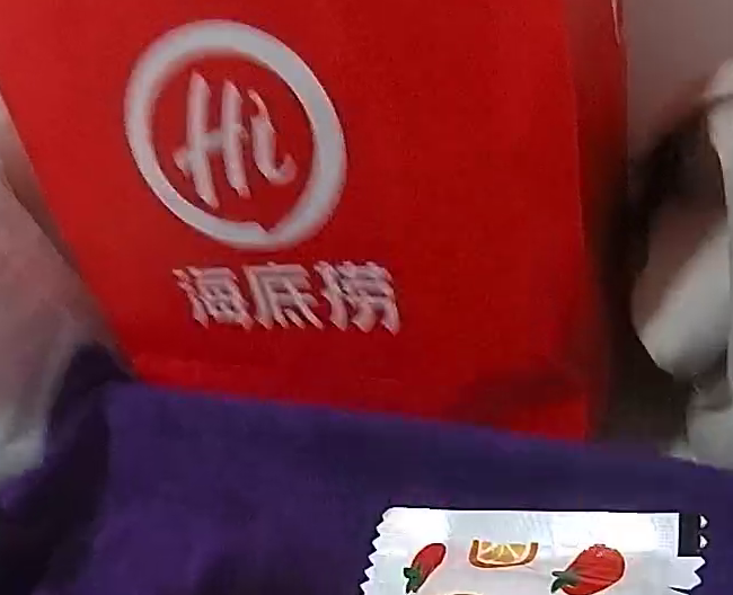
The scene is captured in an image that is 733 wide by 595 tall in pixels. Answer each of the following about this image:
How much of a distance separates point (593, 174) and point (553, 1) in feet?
0.20

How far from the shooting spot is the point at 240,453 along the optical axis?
0.30 metres

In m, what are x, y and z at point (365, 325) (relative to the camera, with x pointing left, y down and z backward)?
(0.000, 0.010, -0.256)

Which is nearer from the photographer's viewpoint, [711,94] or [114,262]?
[711,94]

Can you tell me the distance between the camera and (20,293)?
0.33 metres

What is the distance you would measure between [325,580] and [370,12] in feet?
0.67

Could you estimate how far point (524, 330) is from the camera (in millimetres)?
233

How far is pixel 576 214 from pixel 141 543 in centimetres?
23.0

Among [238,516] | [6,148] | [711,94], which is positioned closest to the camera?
[711,94]

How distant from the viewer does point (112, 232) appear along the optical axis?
28.2 centimetres

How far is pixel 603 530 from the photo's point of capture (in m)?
0.10

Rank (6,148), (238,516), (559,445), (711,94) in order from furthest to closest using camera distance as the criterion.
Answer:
1. (6,148)
2. (238,516)
3. (559,445)
4. (711,94)

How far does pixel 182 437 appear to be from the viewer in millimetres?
315

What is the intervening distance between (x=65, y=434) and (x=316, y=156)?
198 millimetres

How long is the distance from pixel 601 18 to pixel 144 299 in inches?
8.45

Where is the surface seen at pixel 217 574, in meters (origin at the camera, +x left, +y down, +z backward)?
(0.064, 0.111, -0.267)

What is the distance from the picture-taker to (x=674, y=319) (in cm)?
23.6

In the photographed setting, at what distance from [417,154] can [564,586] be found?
14.6 cm

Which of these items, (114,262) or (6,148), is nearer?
(114,262)

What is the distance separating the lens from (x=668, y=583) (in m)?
0.09

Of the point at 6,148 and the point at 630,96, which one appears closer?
the point at 630,96

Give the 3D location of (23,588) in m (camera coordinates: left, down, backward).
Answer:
(0.159, 0.119, -0.267)

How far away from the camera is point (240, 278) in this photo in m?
0.27
